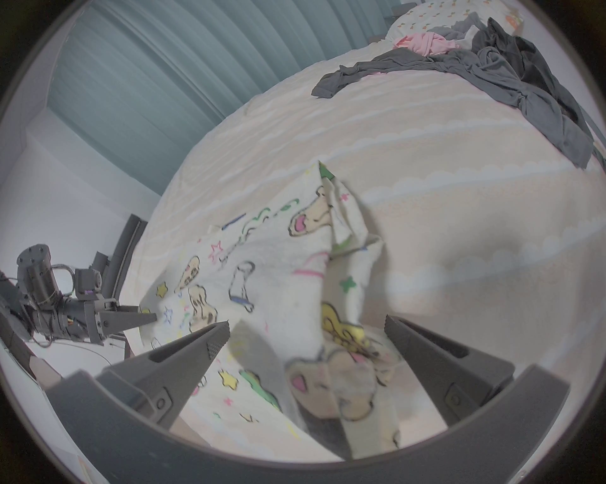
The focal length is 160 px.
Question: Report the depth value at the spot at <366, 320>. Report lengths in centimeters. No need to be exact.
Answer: About 10 cm from the camera.

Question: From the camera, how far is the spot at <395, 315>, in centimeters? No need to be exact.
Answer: Maybe 9 cm.

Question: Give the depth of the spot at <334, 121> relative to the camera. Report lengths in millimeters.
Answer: Its depth is about 218 mm.

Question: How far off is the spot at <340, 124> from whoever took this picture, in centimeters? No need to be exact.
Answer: I'd say 21 cm.

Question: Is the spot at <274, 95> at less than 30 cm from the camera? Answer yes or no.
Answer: no

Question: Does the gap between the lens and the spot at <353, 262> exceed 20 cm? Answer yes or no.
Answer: no

